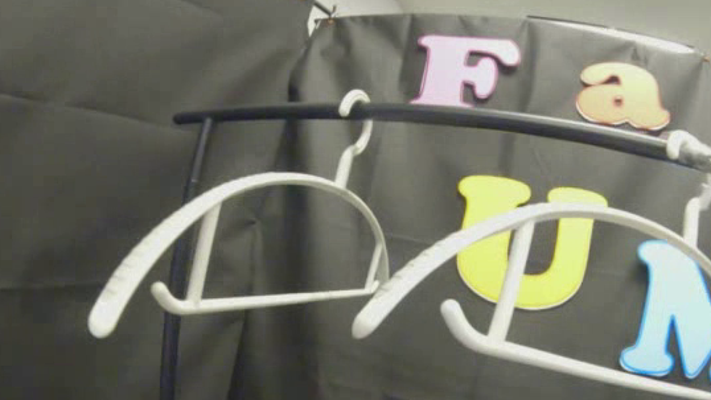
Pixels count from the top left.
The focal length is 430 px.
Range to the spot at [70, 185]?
67.2 centimetres
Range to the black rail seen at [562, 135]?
28.0 centimetres
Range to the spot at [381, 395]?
82.5 centimetres
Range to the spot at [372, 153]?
108.0 centimetres
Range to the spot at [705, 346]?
59.2 centimetres
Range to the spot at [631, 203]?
80.6 centimetres
